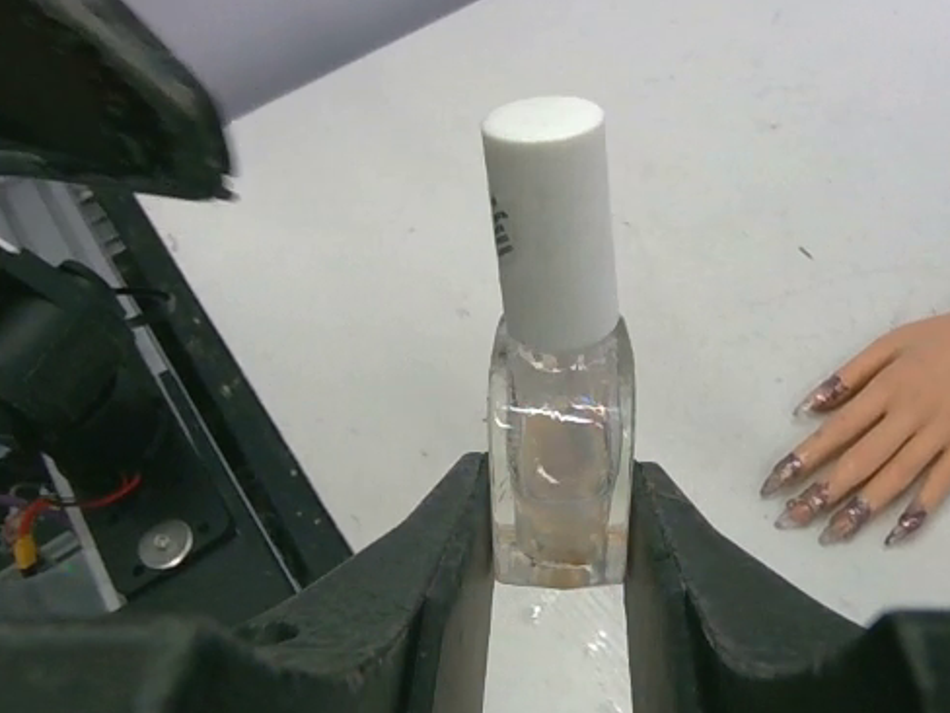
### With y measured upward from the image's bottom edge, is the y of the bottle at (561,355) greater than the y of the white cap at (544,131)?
No.

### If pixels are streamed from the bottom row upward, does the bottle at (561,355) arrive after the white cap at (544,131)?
No.

